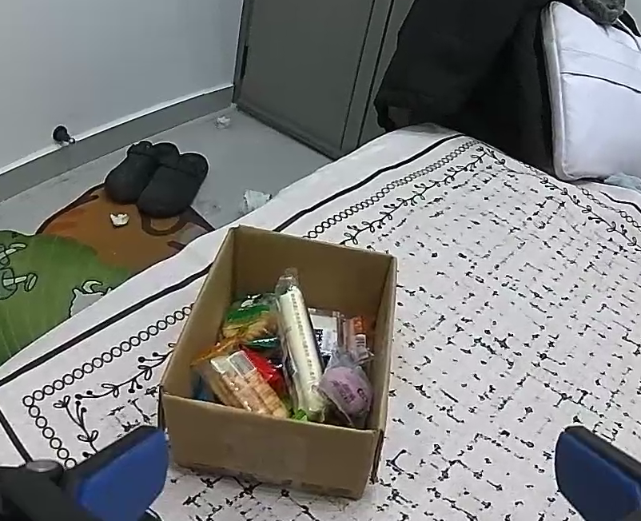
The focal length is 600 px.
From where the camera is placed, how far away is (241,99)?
1.90 m

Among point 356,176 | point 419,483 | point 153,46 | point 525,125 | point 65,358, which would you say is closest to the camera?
point 419,483

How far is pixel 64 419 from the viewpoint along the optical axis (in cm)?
44.5

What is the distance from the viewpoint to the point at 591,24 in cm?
85.2

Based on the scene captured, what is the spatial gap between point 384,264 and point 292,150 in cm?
127.9

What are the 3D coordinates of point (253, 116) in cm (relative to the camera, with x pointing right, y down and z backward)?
(-21.9, -46.8, -188.7)

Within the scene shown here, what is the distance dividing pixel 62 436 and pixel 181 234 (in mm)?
955

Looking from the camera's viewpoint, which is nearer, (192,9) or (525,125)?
(525,125)

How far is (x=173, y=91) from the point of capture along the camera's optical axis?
1.69 m

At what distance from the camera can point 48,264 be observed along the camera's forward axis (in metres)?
1.21

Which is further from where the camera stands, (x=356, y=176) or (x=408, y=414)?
(x=356, y=176)

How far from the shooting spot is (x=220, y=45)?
1743 millimetres

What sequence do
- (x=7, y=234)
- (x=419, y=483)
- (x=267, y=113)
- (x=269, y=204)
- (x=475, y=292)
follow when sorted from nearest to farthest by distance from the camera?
(x=419, y=483)
(x=475, y=292)
(x=269, y=204)
(x=7, y=234)
(x=267, y=113)

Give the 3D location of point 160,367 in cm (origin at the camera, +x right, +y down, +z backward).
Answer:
(-14.4, 9.4, -51.2)

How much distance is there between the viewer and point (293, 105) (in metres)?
1.76

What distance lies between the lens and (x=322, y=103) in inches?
66.64

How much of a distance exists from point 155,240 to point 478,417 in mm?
988

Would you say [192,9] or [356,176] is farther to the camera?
[192,9]

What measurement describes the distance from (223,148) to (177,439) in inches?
54.60

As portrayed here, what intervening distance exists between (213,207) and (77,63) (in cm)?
52.1

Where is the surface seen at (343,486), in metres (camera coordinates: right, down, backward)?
(0.015, 0.165, -0.414)

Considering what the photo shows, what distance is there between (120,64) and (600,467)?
1.60m

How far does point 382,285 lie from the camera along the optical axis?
540 millimetres
